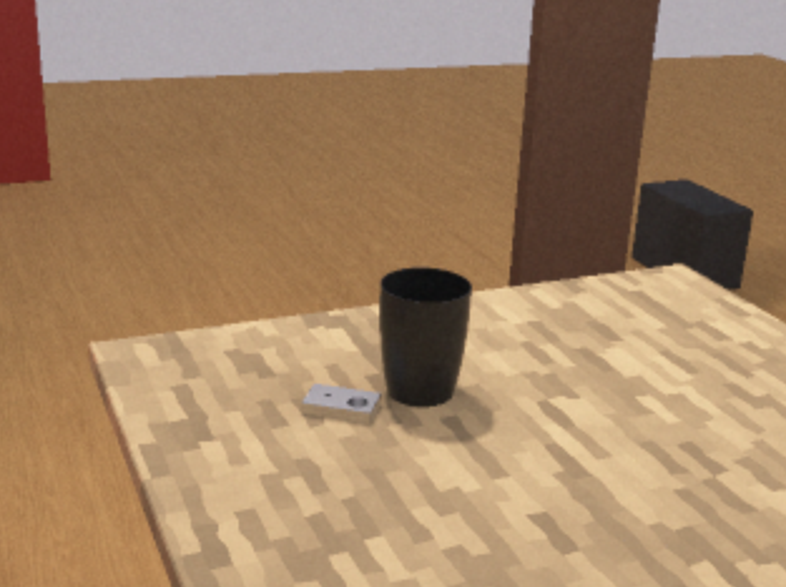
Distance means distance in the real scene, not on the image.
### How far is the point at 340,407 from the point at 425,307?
125 mm

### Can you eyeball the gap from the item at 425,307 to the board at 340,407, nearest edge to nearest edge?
13 mm

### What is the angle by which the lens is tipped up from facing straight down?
67°

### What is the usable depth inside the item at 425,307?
108 mm

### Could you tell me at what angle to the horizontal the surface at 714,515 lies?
0°

